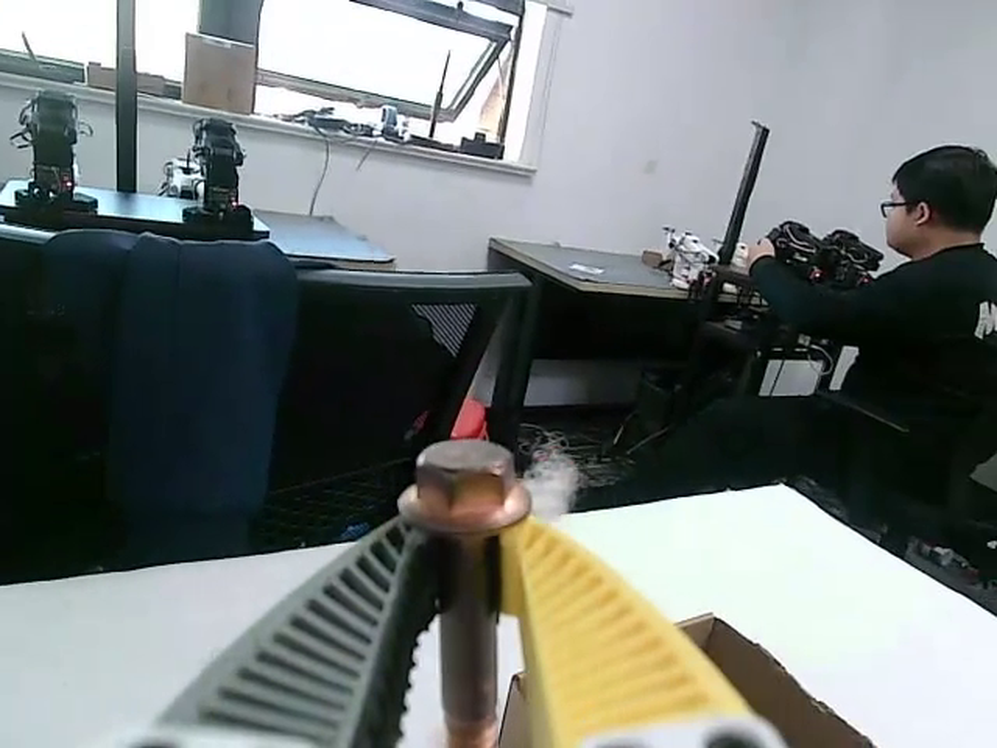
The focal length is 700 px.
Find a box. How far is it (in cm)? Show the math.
Location: (220, 69)
Opposite edges: (217, 108), (222, 40)
Apparent span = √((222 − 217)² + (108 − 40)²) = 68 px
Real span ≈ 16.7 cm
Depth = focal length × real span ÷ apparent span = 700 × 16.7 ÷ 68 = 171.9 cm
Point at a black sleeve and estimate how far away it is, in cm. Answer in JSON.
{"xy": [877, 310], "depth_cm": 150.8}
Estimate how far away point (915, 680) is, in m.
0.482
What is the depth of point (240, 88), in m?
1.848
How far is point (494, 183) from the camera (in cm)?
230.2
